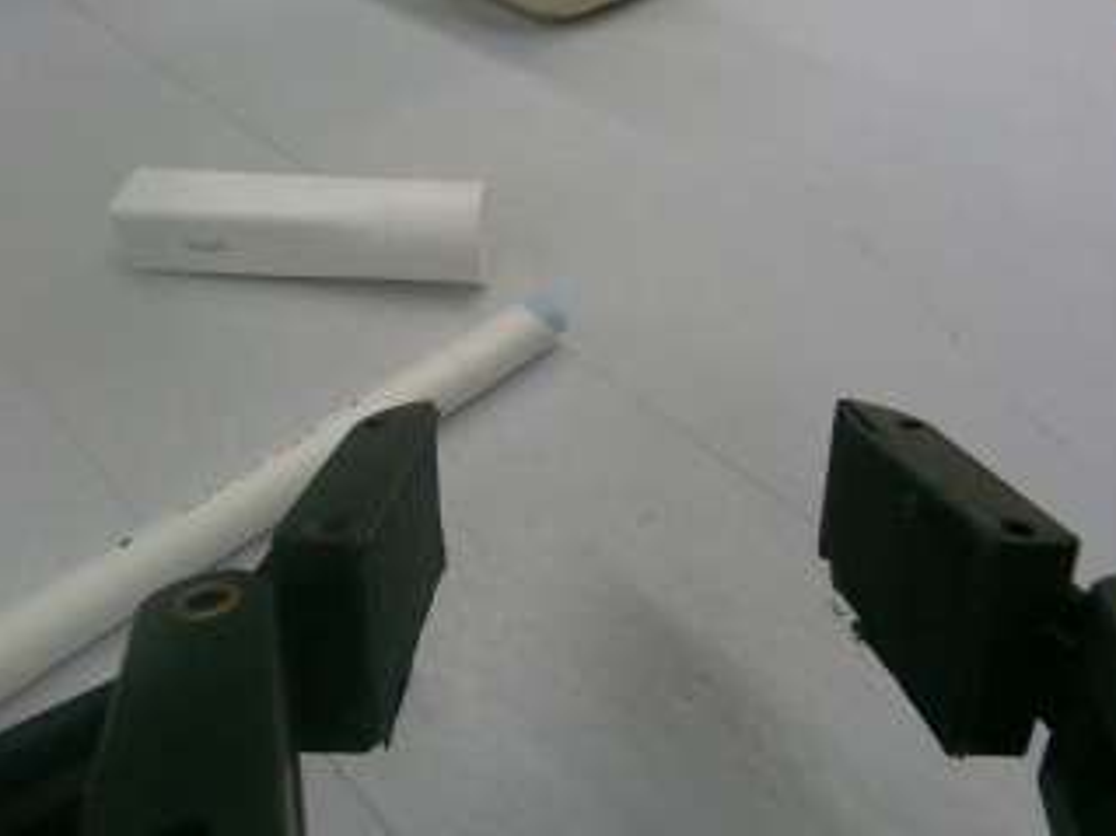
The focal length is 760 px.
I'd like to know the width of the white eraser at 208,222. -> 23 millimeters.
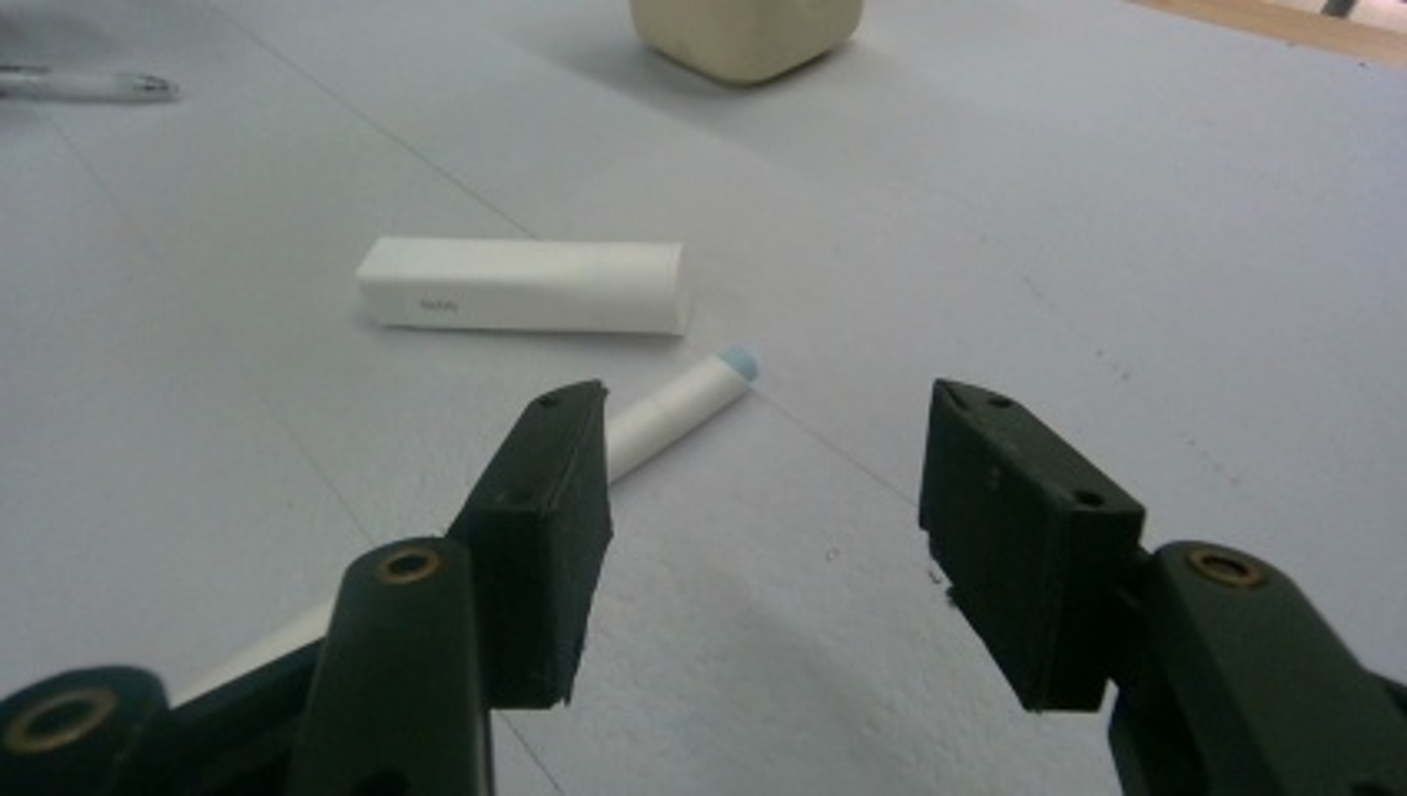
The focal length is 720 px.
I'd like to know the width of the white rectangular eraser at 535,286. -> 24 millimeters.
